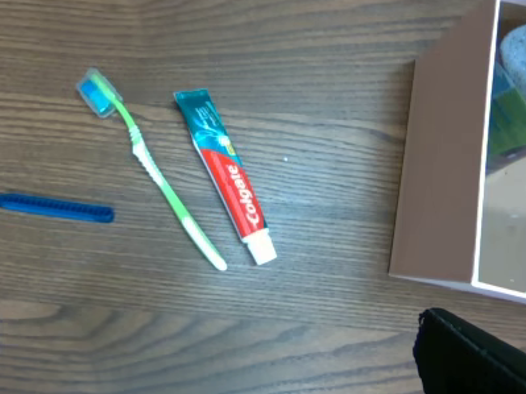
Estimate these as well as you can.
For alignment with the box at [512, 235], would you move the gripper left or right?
right

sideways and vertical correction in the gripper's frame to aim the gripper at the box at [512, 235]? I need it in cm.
right by 23.7 and down by 11.9

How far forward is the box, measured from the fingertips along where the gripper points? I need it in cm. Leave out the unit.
20.6

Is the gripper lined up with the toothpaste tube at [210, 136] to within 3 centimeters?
No

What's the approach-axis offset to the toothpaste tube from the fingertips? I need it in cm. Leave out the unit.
23.4

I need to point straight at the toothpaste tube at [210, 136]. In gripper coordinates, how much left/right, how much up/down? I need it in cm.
right by 0.1 and down by 4.8

